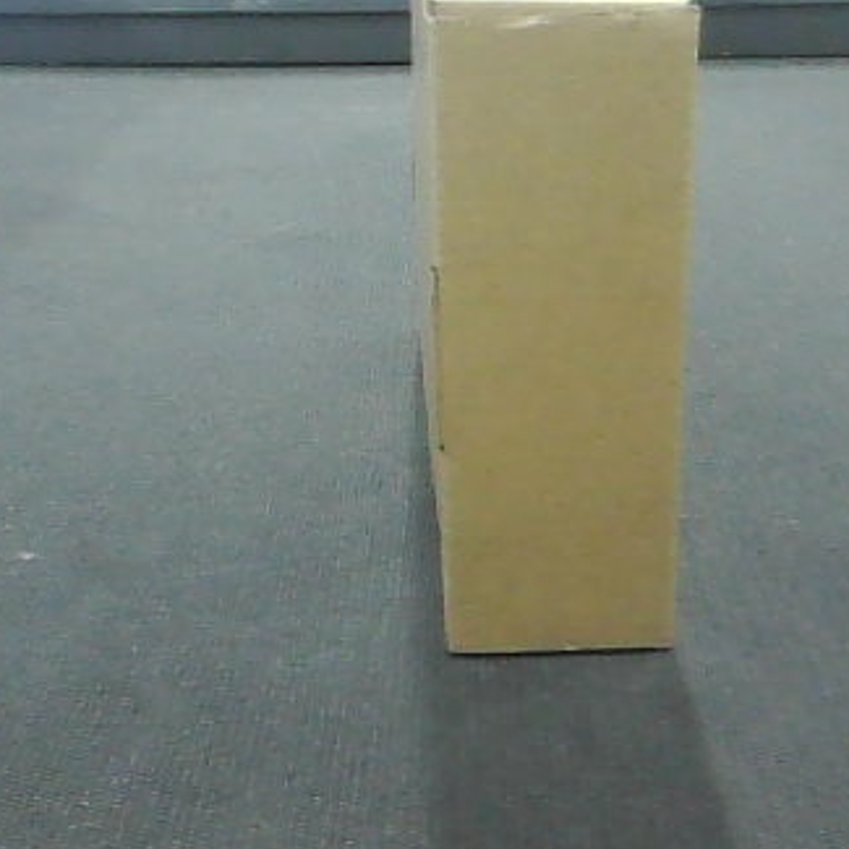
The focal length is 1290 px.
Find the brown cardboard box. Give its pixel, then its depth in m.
(557, 66), 0.256 m
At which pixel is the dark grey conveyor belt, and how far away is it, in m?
(14, 526), 0.389 m
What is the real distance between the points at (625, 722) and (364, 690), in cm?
6.2
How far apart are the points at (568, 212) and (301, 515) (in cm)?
15.9
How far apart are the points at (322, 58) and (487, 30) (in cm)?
82.7
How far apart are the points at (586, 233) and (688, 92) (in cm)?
3.5
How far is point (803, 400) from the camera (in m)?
0.457
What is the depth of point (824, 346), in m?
0.503
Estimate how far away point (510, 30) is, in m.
0.255
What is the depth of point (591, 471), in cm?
28.9
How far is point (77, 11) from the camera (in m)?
1.040
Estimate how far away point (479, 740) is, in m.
0.288
